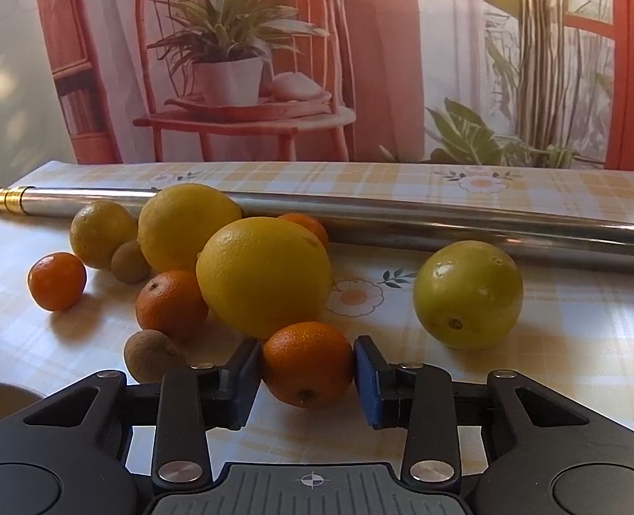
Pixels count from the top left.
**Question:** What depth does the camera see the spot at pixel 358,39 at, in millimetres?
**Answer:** Somewhere near 571 mm.

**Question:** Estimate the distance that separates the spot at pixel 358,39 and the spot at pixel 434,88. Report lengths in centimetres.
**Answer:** 13.4 cm

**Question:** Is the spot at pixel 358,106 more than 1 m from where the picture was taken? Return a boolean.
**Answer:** False

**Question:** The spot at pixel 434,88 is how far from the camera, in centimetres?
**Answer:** About 57.2 cm.

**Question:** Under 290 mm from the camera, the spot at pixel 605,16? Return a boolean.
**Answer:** False

